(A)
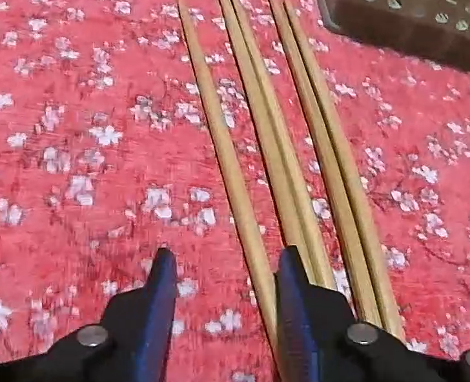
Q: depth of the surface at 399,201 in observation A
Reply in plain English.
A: About 16.4 centimetres.
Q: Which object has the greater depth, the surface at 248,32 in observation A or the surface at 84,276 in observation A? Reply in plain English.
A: The surface at 248,32 in observation A is farther.
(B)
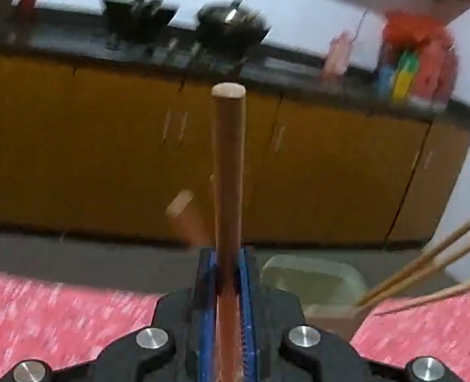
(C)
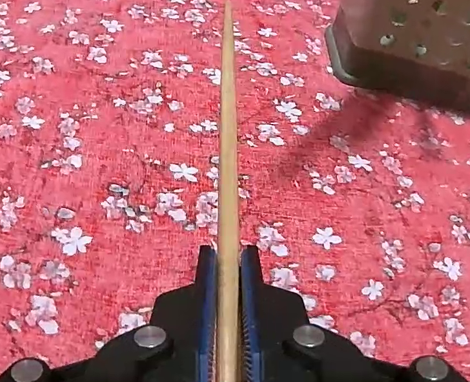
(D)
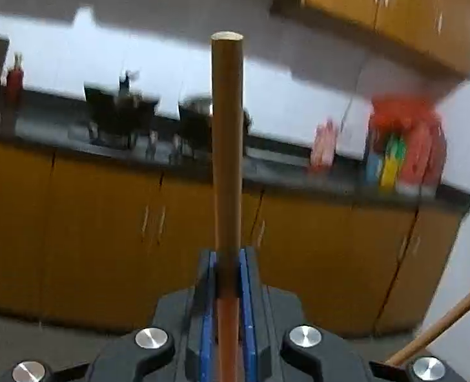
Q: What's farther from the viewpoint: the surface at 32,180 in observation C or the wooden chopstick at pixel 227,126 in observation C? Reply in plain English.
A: The wooden chopstick at pixel 227,126 in observation C is further away.
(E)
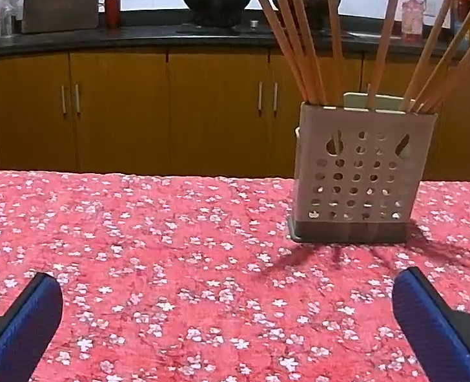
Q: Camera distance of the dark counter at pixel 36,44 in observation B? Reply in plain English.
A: 115.3 centimetres from the camera.
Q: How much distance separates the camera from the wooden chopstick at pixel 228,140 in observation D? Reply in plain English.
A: 8.9 centimetres.
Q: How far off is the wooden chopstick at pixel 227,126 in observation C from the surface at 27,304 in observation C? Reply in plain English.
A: Approximately 10.0 centimetres.
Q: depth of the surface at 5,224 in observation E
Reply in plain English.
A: Looks like 39.6 centimetres.
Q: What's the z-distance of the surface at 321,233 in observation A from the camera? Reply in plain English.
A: Estimated at 14.3 centimetres.
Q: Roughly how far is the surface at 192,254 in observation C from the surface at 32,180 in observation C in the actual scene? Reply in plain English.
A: 6.7 centimetres
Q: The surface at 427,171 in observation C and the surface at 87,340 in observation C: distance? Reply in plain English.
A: Looks like 16.2 centimetres.
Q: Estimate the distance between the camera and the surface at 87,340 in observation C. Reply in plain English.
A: Maybe 10.9 centimetres.
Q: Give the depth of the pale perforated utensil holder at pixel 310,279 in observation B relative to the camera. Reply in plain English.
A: 35.5 centimetres.
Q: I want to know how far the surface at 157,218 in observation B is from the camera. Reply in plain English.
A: Looks like 154.3 centimetres.
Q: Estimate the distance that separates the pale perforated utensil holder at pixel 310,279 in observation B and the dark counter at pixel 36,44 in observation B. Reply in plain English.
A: About 122.5 centimetres, straight-line.
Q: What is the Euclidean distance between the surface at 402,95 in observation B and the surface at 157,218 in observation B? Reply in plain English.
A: Just about 141.1 centimetres.
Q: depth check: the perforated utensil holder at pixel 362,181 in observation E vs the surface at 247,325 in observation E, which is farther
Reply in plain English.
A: the perforated utensil holder at pixel 362,181 in observation E
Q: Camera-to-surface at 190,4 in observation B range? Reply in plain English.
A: It's 171.3 centimetres away.
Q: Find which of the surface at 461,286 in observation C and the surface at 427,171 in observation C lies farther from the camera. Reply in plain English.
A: It would be the surface at 427,171 in observation C.
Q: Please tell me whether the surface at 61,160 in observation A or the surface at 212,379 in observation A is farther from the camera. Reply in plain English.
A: I think the surface at 61,160 in observation A.
